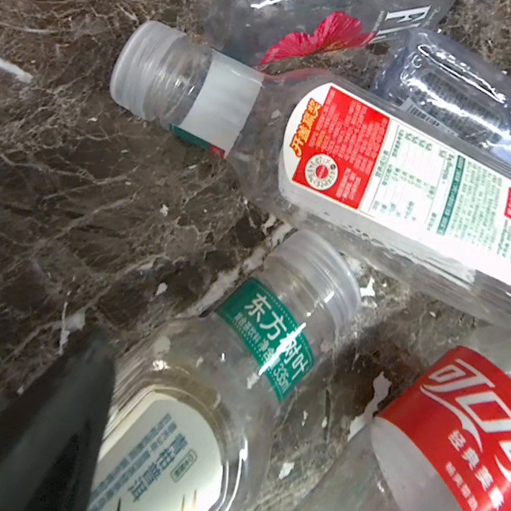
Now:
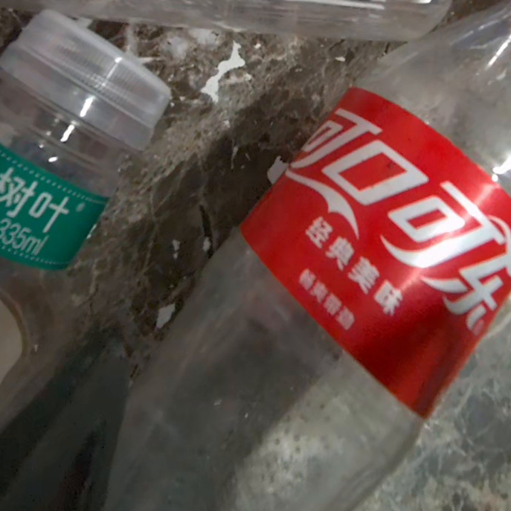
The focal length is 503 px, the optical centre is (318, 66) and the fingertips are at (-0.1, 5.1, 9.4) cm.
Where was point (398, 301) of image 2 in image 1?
[501, 503]
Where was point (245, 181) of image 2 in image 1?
[358, 383]
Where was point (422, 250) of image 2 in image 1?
out of view
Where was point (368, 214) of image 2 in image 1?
[488, 439]
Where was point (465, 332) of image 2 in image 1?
out of view
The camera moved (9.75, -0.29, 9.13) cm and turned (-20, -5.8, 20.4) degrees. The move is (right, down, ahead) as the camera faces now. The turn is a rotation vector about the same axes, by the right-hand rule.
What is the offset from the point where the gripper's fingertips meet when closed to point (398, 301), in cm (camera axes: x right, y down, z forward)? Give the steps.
Same point in image 1: (501, 503)
Lens distortion: small
With the camera's turn undone = (501, 503) rotated by (20, 5.8, -20.4) degrees = (618, 194)
Shift in x = 618 - 398 = 220 px
Pixels from centre = 618 - 318 = 300 px
Depth = (focal length × move right - pixels from centre × move ahead) / shift = (503 × 9.75 - 300 × 9.13) / 220 = (4904.25 - 2739) / 220 = 2165.25 / 220 = 9.8 cm
Right of the camera ≈ 1.6 cm
Down from the camera ≈ 4.3 cm
Offset = (right, down, depth) - fingertips = (1.6, 4.3, 9.8) - (-0.1, 5.1, 9.4) = (1.7, -0.8, 0.4) cm
Would the fingertips close on that exact spot? maybe
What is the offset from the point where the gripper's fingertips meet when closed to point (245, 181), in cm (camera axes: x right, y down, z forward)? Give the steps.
Same point in image 1: (358, 383)
Lens distortion: small
With the camera's turn undone = (358, 383) rotated by (20, 5.8, -20.4) degrees = (469, 145)
Shift in x = 469 - 245 = 224 px
Pixels from centre = 469 - 318 = 151 px
Depth = (focal length × move right - pixels from centre × move ahead) / shift = (503 × 9.75 - 151 × 9.13) / 224 = (4904.25 - 1378.63) / 224 = 3525.62 / 224 = 15.7 cm
Right of the camera ≈ -2.3 cm
Down from the camera ≈ 3.4 cm
Offset = (right, down, depth) - fingertips = (-2.3, 3.4, 15.7) - (-0.1, 5.1, 9.4) = (-2.2, -1.7, 6.3) cm
Would the fingertips close on that exact spot? no
